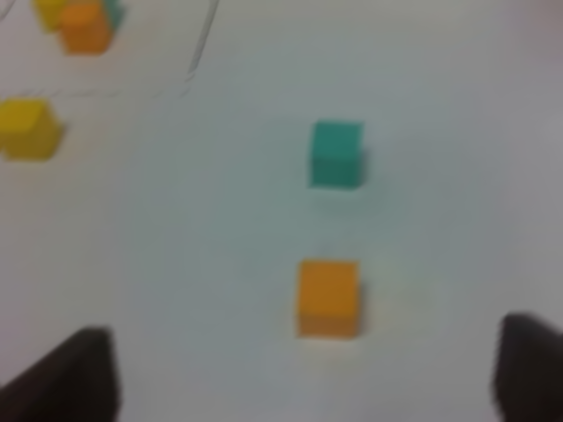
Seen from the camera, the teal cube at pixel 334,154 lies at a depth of 43.0 cm.
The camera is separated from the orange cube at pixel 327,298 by 35.4 cm.
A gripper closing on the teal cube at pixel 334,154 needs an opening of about 4.1 cm.
